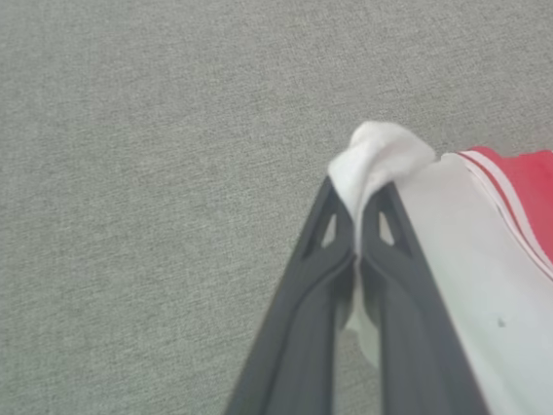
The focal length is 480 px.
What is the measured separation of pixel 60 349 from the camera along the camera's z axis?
0.235 meters

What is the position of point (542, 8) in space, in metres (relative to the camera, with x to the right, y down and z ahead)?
(0.173, -0.130, 0.273)

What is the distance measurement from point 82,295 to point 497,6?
28.8 centimetres

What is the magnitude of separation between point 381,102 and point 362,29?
0.061 metres

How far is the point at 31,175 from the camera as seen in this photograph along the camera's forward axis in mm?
276

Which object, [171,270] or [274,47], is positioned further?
[274,47]

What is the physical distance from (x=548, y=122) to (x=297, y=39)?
0.159m

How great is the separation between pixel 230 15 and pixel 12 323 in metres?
0.207

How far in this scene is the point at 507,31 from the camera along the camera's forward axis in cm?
26.8

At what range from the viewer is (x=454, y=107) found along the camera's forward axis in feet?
0.822

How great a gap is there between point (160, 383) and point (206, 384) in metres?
0.020

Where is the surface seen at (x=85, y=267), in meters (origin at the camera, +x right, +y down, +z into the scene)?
(-0.088, 0.027, 0.248)

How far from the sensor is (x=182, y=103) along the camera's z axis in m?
0.281

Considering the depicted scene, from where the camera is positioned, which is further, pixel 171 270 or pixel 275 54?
pixel 275 54

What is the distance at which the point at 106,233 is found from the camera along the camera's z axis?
0.832 feet

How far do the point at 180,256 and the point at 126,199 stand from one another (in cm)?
4.5

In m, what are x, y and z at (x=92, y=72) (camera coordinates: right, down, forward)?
(-0.109, -0.082, 0.304)

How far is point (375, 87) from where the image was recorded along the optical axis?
0.264m

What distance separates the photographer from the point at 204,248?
24.2cm

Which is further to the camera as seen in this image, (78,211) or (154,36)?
(154,36)

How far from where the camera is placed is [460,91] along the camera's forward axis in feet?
0.834
